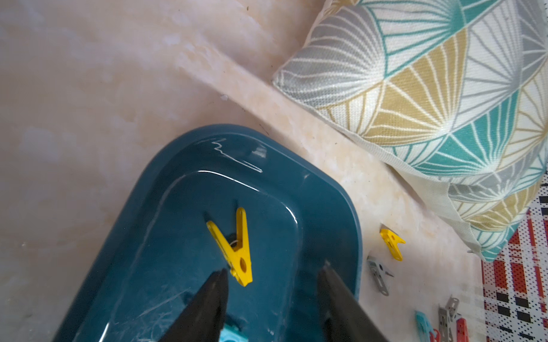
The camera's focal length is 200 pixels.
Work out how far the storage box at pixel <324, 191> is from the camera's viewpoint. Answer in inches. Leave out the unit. 6.4
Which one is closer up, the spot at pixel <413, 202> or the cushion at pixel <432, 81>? cushion at pixel <432, 81>
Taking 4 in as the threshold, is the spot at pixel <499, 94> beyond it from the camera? yep
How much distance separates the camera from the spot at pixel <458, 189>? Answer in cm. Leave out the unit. 23.3
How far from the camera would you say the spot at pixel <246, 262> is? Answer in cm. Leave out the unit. 16.1
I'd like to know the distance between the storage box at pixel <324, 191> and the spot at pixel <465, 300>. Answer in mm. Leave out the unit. 554
